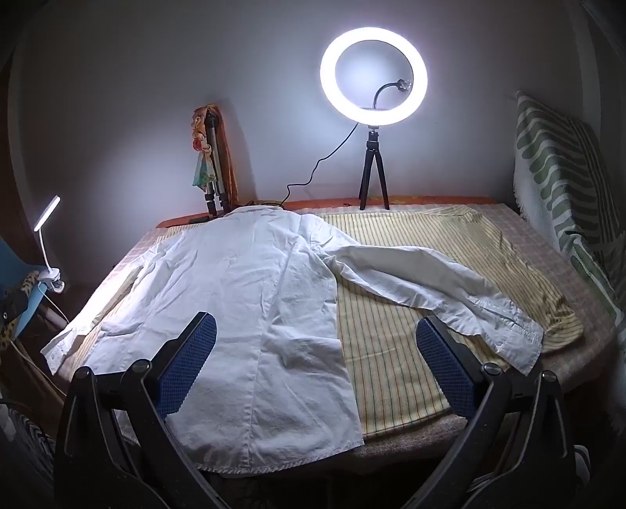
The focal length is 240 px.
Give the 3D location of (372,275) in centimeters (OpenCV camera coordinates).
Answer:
(9.7, 4.4, 39.2)

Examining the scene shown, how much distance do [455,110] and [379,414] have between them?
0.756 meters

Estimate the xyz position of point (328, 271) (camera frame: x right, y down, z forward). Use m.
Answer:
(0.023, 0.038, 0.394)

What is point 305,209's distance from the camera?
662 millimetres

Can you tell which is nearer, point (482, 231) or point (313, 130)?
point (482, 231)

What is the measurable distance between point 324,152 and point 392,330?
1.697ft

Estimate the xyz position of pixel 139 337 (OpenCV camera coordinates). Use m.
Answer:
(-0.293, 0.150, 0.306)

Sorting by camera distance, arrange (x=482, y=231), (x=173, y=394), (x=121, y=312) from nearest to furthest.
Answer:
(x=173, y=394) < (x=121, y=312) < (x=482, y=231)

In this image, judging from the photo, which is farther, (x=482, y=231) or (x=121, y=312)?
(x=482, y=231)

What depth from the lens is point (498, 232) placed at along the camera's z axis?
45.8 centimetres

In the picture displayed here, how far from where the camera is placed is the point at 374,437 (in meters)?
0.182

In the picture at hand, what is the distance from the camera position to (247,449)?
17.5 centimetres

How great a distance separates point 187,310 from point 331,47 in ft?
2.078

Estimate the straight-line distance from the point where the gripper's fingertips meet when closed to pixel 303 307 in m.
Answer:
0.222

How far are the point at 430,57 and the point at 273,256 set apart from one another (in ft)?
2.255

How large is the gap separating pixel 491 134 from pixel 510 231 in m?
0.339

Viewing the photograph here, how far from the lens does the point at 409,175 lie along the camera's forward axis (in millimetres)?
668

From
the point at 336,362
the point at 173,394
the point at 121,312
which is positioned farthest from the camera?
the point at 121,312

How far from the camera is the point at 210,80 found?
0.516m

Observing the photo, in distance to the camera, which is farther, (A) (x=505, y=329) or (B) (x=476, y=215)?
(B) (x=476, y=215)

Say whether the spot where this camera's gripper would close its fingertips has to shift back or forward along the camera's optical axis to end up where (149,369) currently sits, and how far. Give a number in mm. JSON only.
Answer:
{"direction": "back", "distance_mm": 70}

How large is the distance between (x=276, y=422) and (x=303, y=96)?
684 millimetres

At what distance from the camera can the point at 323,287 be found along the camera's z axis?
374 mm

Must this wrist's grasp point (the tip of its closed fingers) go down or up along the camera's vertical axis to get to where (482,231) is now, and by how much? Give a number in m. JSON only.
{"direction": "up", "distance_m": 0.078}

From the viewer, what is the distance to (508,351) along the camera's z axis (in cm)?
21.2

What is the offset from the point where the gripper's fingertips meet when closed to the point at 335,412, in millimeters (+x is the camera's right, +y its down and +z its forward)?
(21, 135, 80)

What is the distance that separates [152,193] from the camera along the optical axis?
27.83 inches
